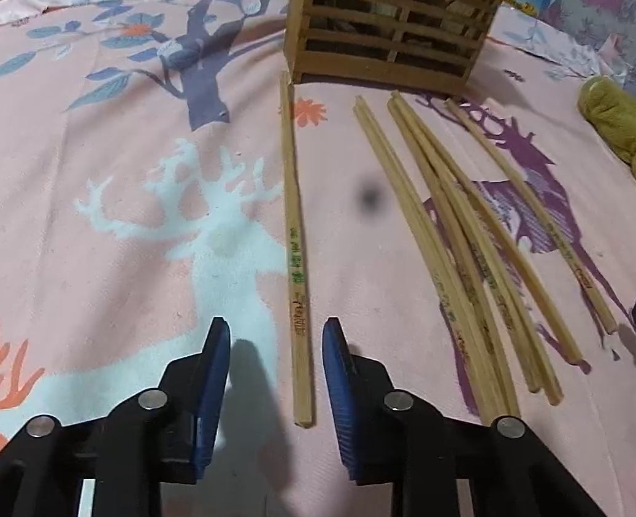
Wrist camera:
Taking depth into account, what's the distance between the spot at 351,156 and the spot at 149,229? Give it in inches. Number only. 4.6
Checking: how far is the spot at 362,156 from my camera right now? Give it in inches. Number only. 8.2
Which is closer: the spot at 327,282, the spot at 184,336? spot at 184,336
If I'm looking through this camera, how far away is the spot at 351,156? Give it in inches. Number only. 8.1
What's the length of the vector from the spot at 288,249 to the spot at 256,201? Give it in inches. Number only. 1.2
